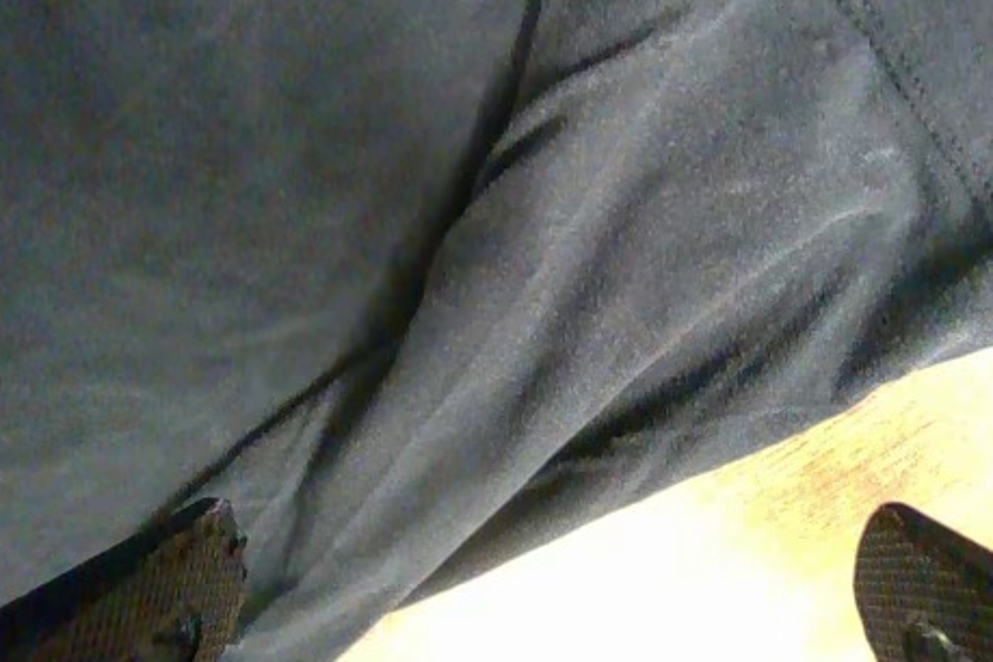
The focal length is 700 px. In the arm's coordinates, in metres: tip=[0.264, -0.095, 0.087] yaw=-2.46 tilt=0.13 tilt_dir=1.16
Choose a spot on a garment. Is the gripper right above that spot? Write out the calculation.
Garment: at (422, 208)
Going straight down, the gripper lands at: (596, 234)
Offset right in the image: about -0.046 m
Offset up in the image: about 0.005 m
Image right, in the arm's axes = (cos(yaw), sin(yaw)) = (cos(-2.46), sin(-2.46)) = (-0.777, -0.630)
Image up, in the arm's axes = (-sin(yaw), cos(yaw)) = (0.630, -0.777)
Move = offset right * image right + offset up * image up = -0.046 * (-0.777, -0.630) + 0.005 * (0.630, -0.777) = (0.039, 0.025) m
New position = tip + move = (0.264, -0.095) + (0.039, 0.025) = (0.303, -0.070) m
Length of the move = sqrt(0.039^2 + 0.025^2) = 0.046 m
Lined up (within 0.02 m)? 0.046 >= 0.02, so no
